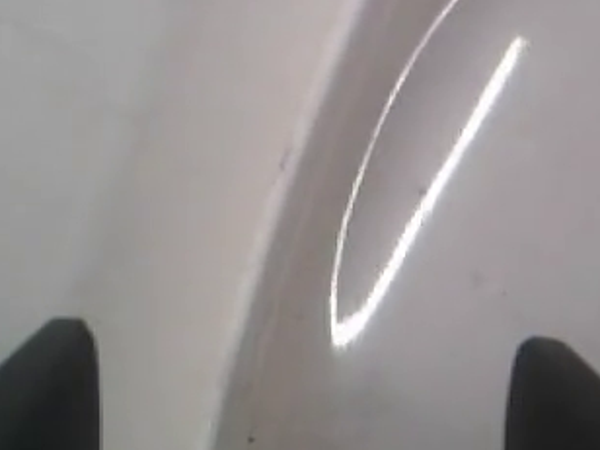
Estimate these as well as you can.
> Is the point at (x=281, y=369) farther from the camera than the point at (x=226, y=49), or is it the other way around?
The point at (x=281, y=369).
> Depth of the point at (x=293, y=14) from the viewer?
0.179 meters.
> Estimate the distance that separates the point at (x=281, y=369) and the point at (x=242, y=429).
0.015 meters.
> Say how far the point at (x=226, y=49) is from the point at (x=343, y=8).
0.025 meters.
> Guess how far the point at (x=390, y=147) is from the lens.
0.199 meters.
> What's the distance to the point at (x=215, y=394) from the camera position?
0.196 meters.
